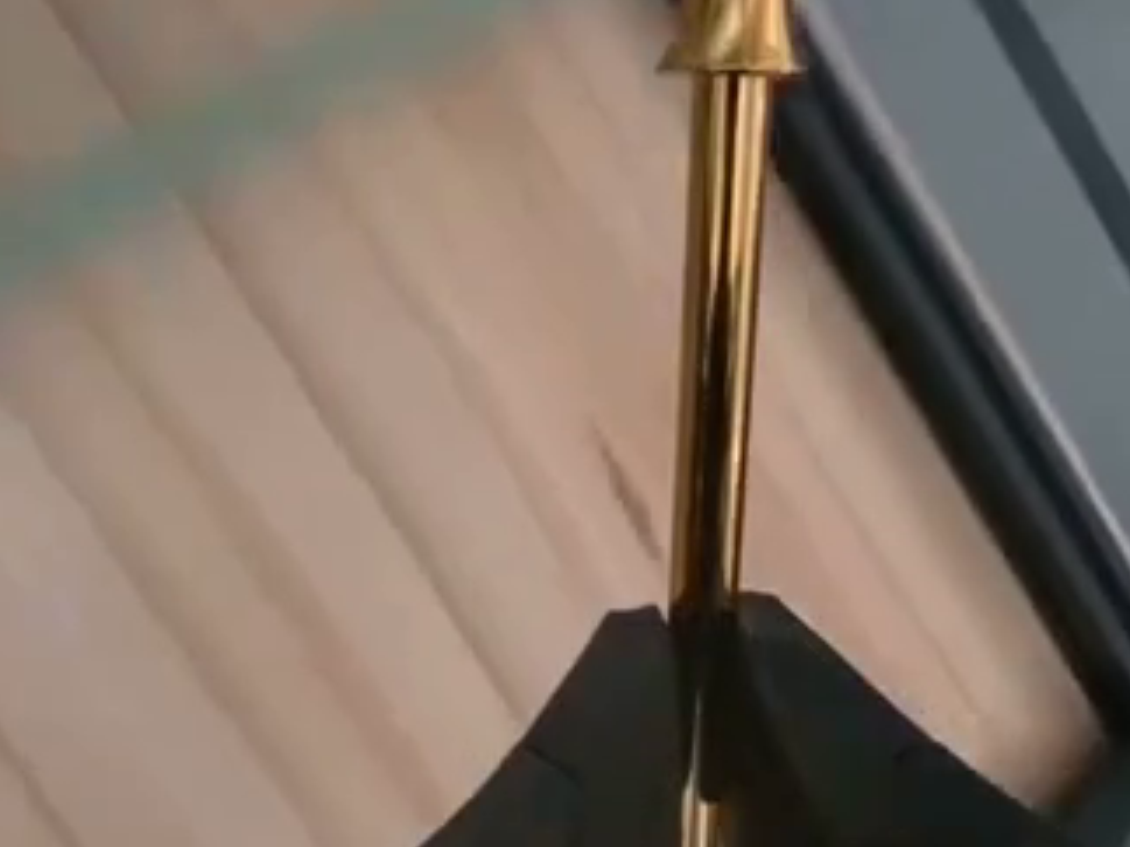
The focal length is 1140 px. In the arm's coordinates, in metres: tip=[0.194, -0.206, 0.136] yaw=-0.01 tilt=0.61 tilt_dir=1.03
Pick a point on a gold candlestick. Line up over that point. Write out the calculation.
Gold candlestick: at (715, 344)
Going straight down, the gripper lands at: (396, 643)
Error right in the picture ≈ -0.005 m, ignoring height (the point only appears right of the landing spot because of the viewpoint)
Error up in the picture ≈ 0.025 m
Picture right, in the arm's axes = (cos(yaw), sin(yaw)) = (cos(-0.01), sin(-0.01)) = (1.000, -0.010)
Picture up, in the arm's axes = (-sin(yaw), cos(yaw)) = (0.010, 1.000)
Move = error right * picture right + error up * picture up = -0.005 * (1.000, -0.010) + 0.025 * (0.010, 1.000) = (-0.005, 0.025) m
Target = tip + move = (0.194, -0.206) + (-0.005, 0.025) = (0.189, -0.181) m
Distance to move = sqrt((-0.005)^2 + 0.025^2) = 0.025 m
Lined up already (within 0.02 m)? 0.025 >= 0.02, so no
